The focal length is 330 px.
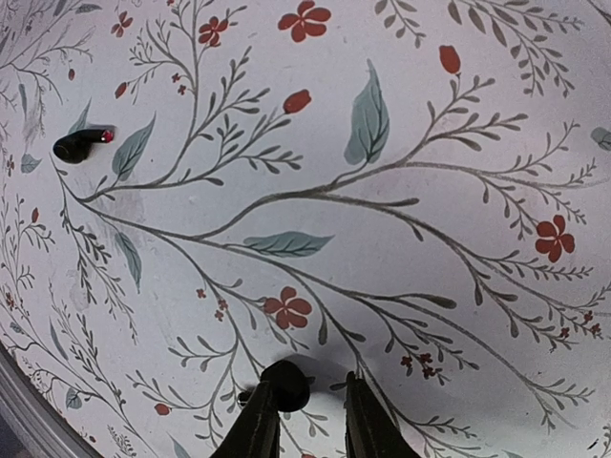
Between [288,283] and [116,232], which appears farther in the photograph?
[116,232]

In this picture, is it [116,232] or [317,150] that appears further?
[116,232]

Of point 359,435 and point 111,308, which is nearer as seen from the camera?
point 359,435

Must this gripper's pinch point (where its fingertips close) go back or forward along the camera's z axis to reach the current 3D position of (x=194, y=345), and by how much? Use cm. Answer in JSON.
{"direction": "forward", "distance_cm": 2.5}

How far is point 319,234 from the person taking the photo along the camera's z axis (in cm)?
9.9

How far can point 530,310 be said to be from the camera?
8.2cm

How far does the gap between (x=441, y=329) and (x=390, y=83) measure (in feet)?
0.249

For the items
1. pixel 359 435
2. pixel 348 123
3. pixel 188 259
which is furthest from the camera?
pixel 188 259

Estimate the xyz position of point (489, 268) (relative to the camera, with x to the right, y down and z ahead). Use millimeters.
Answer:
(54, 12, 85)

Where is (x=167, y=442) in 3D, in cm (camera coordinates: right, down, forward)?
(-7.2, 11.1, 13.3)

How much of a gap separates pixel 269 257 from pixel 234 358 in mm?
43

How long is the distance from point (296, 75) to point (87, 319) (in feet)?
0.501

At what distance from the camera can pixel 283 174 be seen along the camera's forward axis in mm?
100

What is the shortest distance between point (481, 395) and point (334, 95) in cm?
10.9

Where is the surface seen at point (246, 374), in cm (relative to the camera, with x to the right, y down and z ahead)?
(-2.3, 5.5, 11.3)

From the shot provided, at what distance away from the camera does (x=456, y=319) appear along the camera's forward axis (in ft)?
0.294

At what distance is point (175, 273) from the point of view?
117 mm

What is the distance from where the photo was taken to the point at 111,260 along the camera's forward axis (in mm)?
127

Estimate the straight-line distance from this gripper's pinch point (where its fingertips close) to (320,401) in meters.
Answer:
0.016

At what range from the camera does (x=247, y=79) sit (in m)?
0.101

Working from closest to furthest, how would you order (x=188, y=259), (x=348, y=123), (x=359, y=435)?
(x=359, y=435) → (x=348, y=123) → (x=188, y=259)

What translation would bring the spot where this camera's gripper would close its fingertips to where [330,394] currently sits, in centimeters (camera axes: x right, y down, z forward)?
(0.7, 0.6, 1.0)

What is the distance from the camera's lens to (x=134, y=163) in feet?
0.387

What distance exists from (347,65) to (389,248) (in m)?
0.057

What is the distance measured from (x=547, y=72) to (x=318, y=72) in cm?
7.3

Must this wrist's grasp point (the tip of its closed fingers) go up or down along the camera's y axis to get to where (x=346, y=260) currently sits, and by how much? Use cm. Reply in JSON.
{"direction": "up", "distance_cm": 4.2}

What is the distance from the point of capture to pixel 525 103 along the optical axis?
3.03 inches
